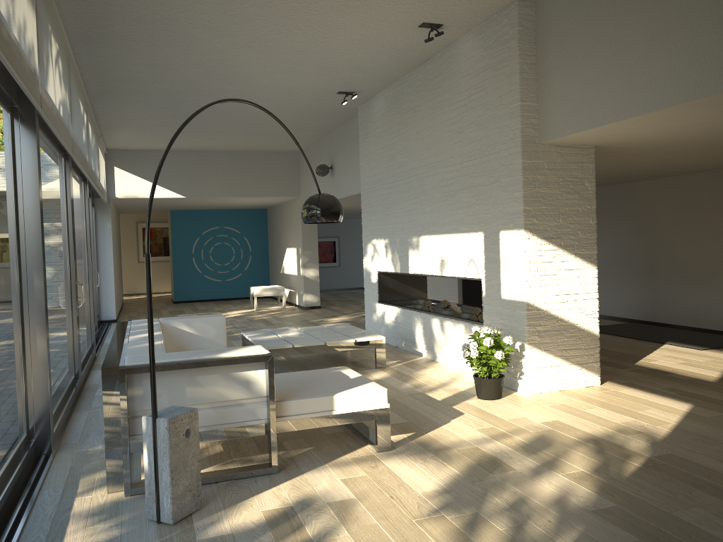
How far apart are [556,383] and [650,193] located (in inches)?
176

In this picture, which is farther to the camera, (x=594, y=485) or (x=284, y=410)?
(x=284, y=410)

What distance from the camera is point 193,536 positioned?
265 centimetres

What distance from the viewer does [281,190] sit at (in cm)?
1202

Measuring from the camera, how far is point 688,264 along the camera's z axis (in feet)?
25.6

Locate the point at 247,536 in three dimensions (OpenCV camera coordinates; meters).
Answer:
(-0.48, 1.15, 2.64)

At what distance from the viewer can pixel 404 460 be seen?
11.5ft

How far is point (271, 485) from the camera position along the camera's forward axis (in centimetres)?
320

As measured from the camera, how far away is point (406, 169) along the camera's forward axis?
6.89 meters

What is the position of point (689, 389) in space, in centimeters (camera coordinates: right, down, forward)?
(254, 99, 486)

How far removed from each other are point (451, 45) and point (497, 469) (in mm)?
3988

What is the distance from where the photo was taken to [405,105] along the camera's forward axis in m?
6.83

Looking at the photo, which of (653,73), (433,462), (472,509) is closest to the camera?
(472,509)

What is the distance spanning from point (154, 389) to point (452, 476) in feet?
5.10

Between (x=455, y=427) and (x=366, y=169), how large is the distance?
4.66 m

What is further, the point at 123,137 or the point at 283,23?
the point at 123,137

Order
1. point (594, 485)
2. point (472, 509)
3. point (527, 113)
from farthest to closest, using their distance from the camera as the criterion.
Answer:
point (527, 113) > point (594, 485) > point (472, 509)

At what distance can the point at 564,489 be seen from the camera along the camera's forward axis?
9.89ft

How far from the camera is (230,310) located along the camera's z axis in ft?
41.0

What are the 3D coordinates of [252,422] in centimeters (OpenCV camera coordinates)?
(-59, 86, 339)

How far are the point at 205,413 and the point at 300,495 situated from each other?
684 millimetres

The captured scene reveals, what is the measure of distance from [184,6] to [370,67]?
2.28m
